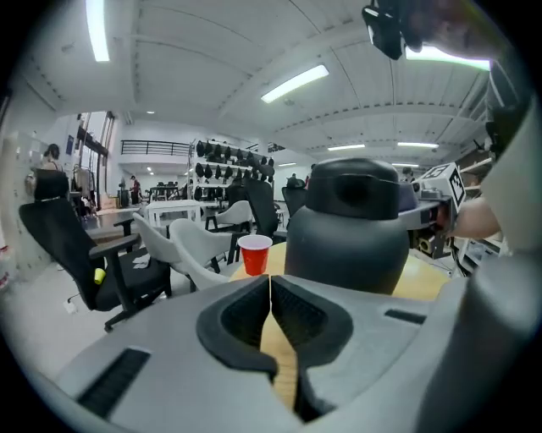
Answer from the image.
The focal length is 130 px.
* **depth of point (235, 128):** 311.2 centimetres
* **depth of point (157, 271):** 56.3 centimetres
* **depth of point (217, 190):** 250.1 centimetres
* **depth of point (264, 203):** 115.1 centimetres
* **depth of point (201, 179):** 226.2 centimetres
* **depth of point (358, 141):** 372.0 centimetres
